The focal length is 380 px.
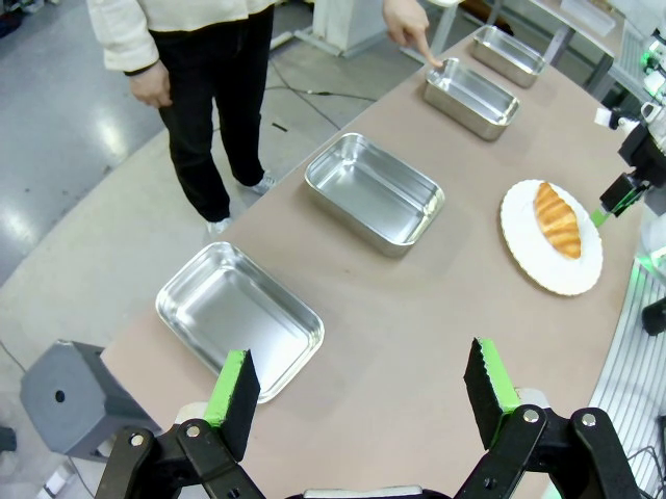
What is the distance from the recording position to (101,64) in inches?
76.45

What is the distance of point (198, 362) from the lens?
443 millimetres

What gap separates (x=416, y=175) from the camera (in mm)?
541

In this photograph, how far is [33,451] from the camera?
1.034m

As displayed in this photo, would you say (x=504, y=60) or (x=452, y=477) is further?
(x=504, y=60)

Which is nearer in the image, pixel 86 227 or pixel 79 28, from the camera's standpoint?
pixel 86 227

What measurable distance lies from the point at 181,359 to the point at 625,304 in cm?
92.4

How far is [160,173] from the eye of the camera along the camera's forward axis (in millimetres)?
1631

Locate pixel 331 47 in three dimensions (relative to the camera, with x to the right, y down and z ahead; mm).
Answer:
(-9, -1276, 2081)

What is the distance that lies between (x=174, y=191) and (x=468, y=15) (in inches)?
105.96

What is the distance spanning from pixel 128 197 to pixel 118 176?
155 mm

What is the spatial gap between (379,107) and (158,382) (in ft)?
1.923

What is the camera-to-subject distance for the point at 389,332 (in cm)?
48.9

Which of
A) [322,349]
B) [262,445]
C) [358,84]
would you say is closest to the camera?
[262,445]

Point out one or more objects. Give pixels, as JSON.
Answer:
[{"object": "container", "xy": [474, 99]}]

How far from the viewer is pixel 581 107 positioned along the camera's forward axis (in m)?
0.777

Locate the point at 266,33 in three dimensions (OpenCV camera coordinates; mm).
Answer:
(-177, -596, 887)

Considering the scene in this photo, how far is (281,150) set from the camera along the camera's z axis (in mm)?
1736
